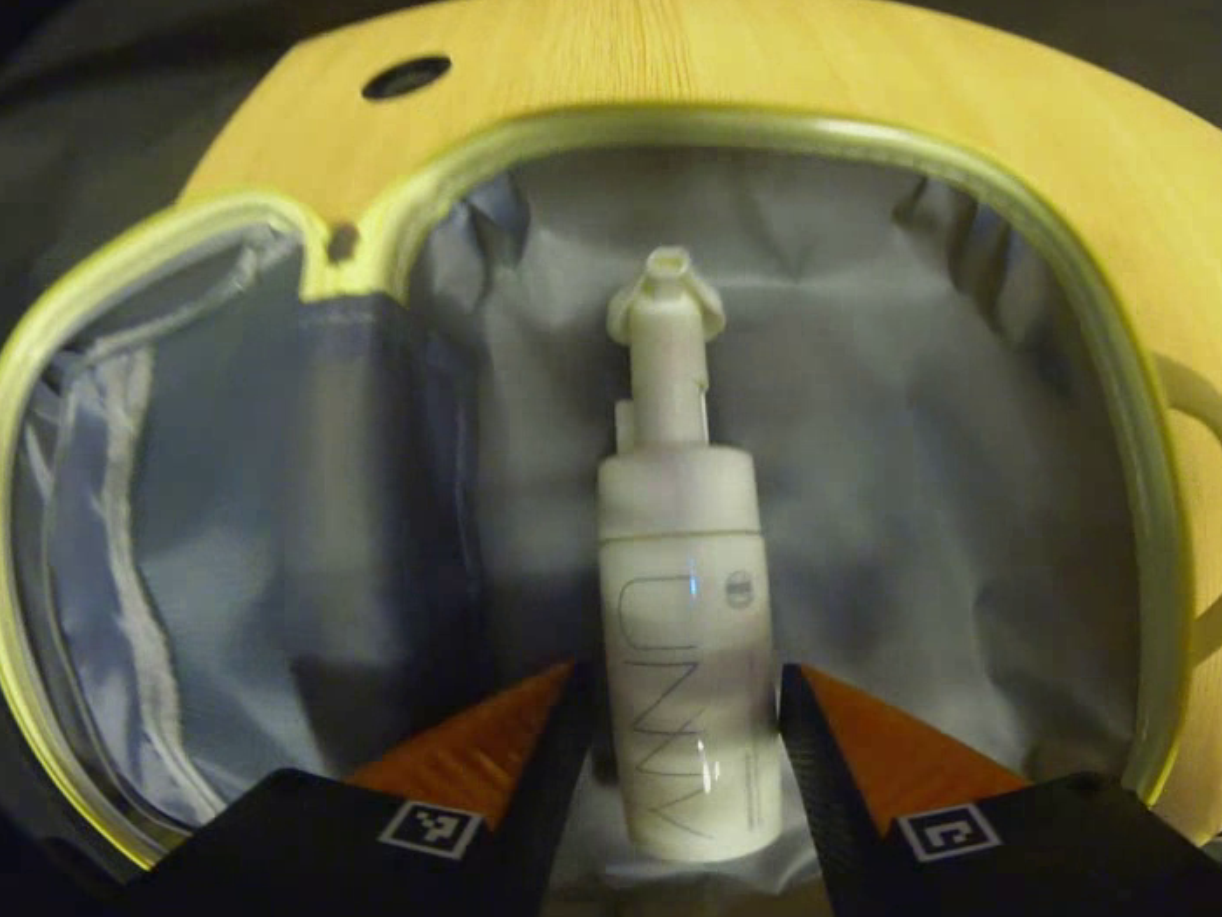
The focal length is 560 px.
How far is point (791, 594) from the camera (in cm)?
17.3
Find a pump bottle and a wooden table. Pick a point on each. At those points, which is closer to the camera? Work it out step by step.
Pump bottle: at (685, 650), depth ~ 12.0 cm
Wooden table: at (795, 48), depth ~ 27.0 cm
Comparison: 12.0 < 27.0
Closer to the camera: pump bottle
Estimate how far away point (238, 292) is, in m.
0.146
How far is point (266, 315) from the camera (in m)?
0.143
